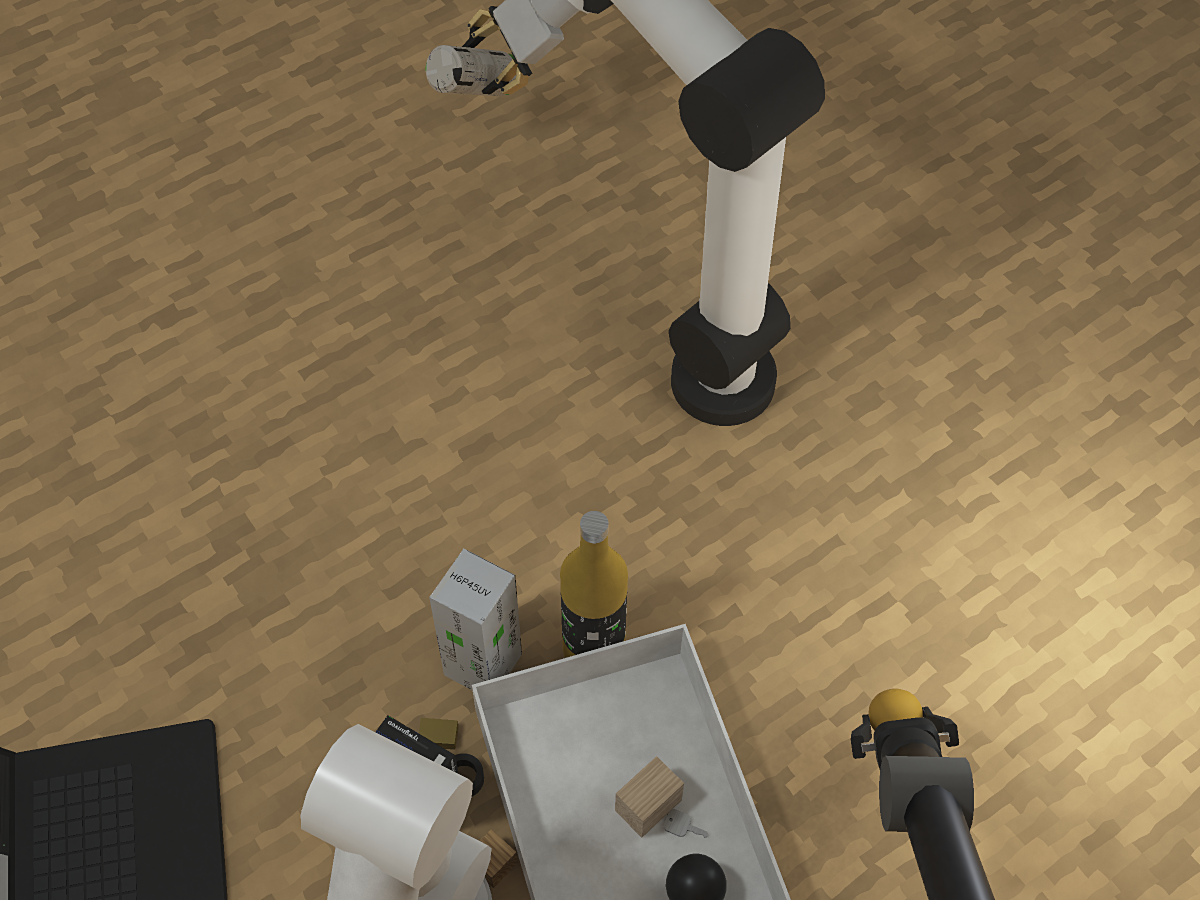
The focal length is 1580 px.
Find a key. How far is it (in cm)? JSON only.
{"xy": [681, 824], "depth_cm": 179.4}
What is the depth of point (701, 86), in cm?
163.5
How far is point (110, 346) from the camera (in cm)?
215.5
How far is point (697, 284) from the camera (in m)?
2.22
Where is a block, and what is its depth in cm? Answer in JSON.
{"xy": [440, 731], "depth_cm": 184.1}
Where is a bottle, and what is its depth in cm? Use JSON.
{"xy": [593, 590], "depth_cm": 173.1}
